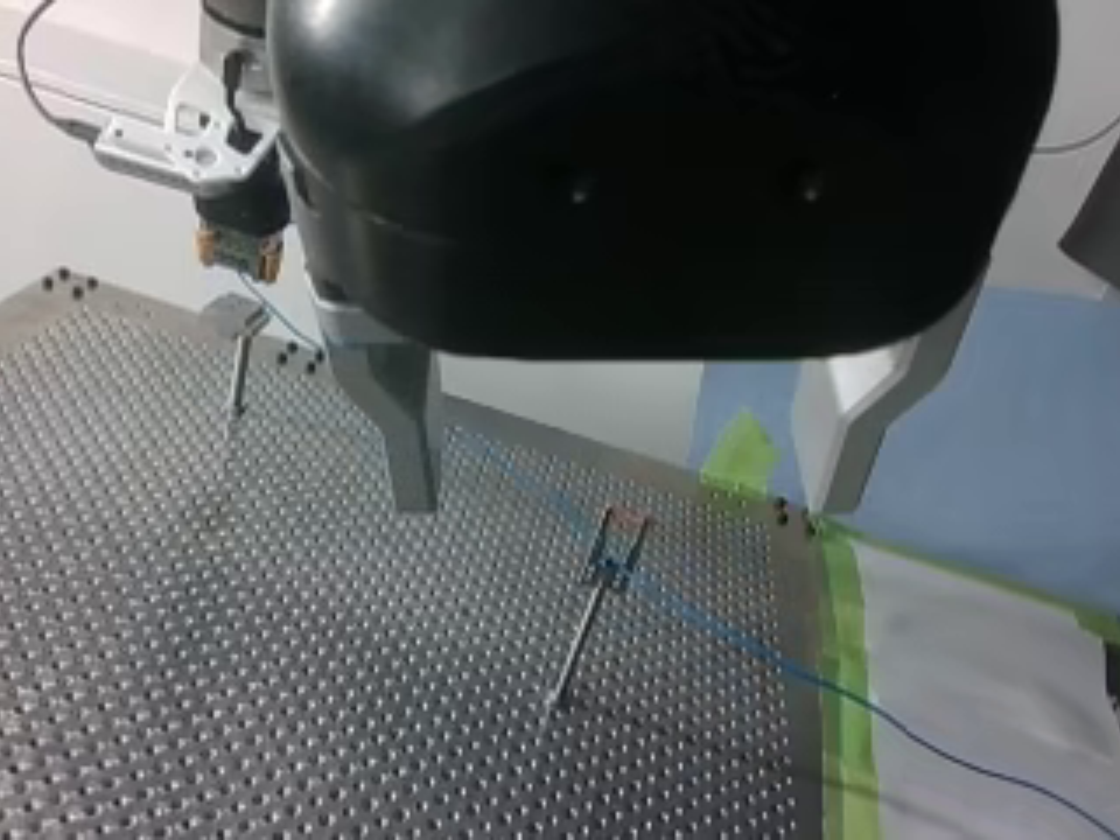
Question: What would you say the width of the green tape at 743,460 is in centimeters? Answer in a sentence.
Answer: For the green tape at 743,460, the width is 6.3 centimetres.

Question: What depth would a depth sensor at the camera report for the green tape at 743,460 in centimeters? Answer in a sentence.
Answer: The distance from the camera to the green tape at 743,460 is 110.8 centimetres.

